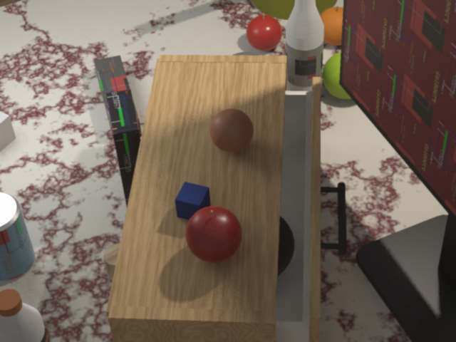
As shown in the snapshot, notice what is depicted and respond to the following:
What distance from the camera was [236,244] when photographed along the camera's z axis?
1.027 meters

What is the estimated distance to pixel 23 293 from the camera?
1.251 meters

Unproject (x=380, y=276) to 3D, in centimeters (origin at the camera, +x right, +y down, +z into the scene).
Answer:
(20.8, 14.4, 123.0)

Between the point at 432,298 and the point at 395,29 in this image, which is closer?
the point at 395,29

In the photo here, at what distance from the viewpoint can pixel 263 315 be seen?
0.996 metres

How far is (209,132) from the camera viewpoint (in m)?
1.163

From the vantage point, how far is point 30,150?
1450 mm

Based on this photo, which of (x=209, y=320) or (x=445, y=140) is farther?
(x=445, y=140)

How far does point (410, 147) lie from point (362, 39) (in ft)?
0.513

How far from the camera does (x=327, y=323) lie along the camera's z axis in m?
1.193

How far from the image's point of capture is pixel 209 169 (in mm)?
1158

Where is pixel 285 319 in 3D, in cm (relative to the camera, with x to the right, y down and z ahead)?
(7.5, 19.3, 117.8)

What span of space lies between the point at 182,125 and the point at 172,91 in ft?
0.239

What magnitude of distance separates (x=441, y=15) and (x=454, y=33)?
0.028m

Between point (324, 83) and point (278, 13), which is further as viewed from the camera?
point (278, 13)

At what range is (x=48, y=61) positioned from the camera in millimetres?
1607

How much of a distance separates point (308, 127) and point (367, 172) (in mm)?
163
